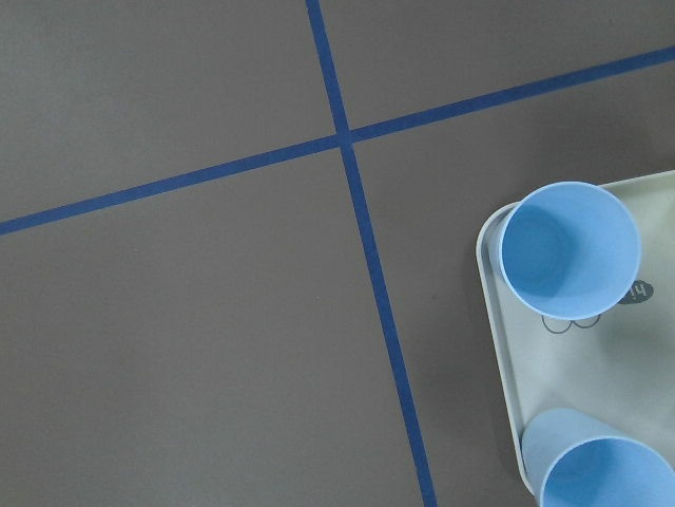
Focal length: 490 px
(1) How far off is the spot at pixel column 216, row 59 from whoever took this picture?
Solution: 38.1 cm
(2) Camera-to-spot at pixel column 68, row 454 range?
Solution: 39.8 cm
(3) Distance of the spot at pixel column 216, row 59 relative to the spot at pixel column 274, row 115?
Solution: 6.4 cm
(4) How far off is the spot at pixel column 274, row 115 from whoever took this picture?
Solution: 37.7 cm
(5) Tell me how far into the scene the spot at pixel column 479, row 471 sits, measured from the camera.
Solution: 36.3 cm
